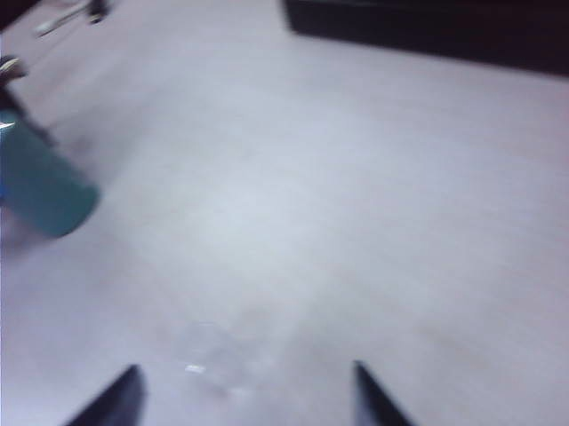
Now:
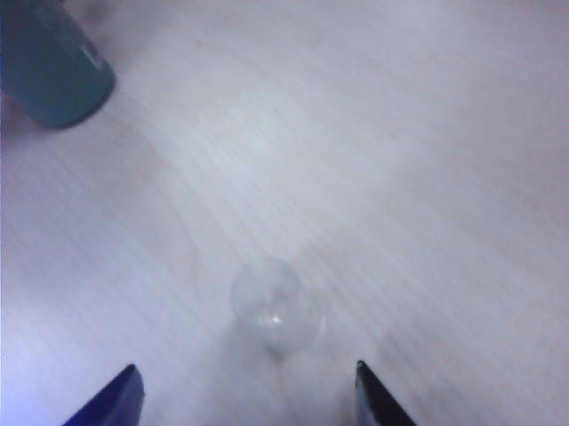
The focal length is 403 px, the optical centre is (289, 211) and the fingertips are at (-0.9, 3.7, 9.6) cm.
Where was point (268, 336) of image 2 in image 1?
[211, 381]
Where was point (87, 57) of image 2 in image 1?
[75, 185]
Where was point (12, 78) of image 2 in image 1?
[19, 208]
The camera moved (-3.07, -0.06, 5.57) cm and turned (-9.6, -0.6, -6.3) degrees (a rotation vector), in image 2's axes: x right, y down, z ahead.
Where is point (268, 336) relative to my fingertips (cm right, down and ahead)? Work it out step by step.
In image 1: (211, 381)
Lens distortion: small
Without the rotation = (211, 381) rotated by (9.6, 0.6, 6.3) degrees = (206, 297)
Parallax in x = 206 - 268 = -62 px
Pixels from centre = 206 - 289 = -83 px
Depth = (focal length * move right - pixels from centre * move ahead) / parallax = (403 * (-3.07) - (-83) * 5.57) / (-62) = (-1237.21 - (-462.31)) / (-62) = -774.9 / (-62) = 12.5 cm
Right of the camera = (x - centre x) * depth / focal length = (268 - 289) * 12.5 / 403 = -0.7 cm
Down from the camera = (y - centre y) * depth / focal length = (336 - 211) * 12.5 / 403 = 3.9 cm
Offset = (right, down, depth) - fingertips = (-0.7, 3.9, 12.5) - (-0.9, 3.7, 9.6) = (0.2, 0.2, 2.9) cm
Between the fingers? no
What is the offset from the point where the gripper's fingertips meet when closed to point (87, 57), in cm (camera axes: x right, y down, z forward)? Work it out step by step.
In image 1: (75, 185)
Lens distortion: small
Without the rotation = (75, 185) rotated by (9.6, 0.6, 6.3) degrees = (82, 92)
Parallax in y = 92 - 57 = 35 px
Pixels from centre = 92 - 211 = -119 px
Depth = (focal length * move down - pixels from centre * move ahead) / parallax = (403 * (-0.06) - (-119) * 5.57) / 35 = (-24.18 - (-662.83)) / 35 = 638.65 / 35 = 18.2 cm
Right of the camera = (x - centre x) * depth / focal length = (87 - 289) * 18.2 / 403 = -9.1 cm
Down from the camera = (y - centre y) * depth / focal length = (57 - 211) * 18.2 / 403 = -7.0 cm
Offset = (right, down, depth) - fingertips = (-9.1, -7.0, 18.2) - (-0.9, 3.7, 9.6) = (-8.2, -10.7, 8.6) cm
Between the fingers? no
